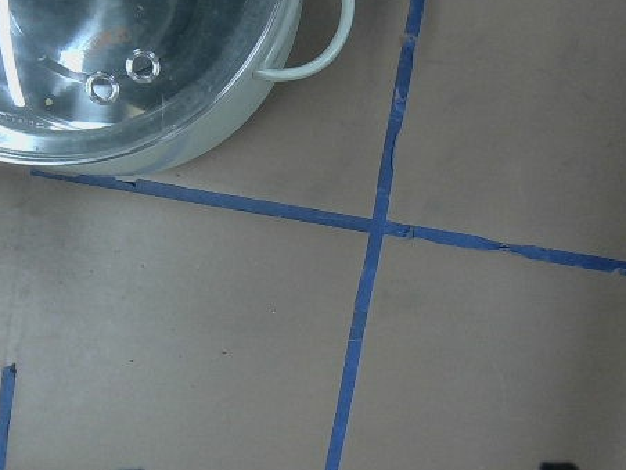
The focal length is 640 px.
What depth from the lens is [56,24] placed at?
37.9 centimetres

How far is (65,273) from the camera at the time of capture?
0.458m

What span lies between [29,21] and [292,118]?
0.177 m

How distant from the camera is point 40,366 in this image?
464 mm

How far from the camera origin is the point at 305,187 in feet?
1.502

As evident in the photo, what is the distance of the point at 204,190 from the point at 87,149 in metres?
0.142

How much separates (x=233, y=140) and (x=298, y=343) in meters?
0.153

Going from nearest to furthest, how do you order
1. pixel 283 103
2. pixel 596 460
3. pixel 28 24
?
pixel 28 24 → pixel 283 103 → pixel 596 460

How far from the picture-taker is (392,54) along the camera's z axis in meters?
0.451

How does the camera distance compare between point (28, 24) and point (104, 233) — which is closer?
point (28, 24)

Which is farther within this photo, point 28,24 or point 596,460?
point 596,460

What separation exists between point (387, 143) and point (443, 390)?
0.604 ft

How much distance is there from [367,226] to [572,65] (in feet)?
0.590

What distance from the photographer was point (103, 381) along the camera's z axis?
466mm

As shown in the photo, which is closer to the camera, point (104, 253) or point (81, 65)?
point (81, 65)

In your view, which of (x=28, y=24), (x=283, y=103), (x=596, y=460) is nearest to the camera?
(x=28, y=24)

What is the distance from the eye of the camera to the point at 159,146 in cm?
32.9

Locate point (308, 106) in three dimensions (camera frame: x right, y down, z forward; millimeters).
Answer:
(-4, -90, 453)

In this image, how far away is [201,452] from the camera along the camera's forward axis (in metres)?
0.473

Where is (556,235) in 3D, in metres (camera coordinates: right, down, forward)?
(0.173, 0.000, 0.466)

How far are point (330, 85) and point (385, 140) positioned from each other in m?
0.055

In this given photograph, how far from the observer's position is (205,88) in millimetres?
321

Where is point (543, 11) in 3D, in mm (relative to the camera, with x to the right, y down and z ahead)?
(158, -153, 452)
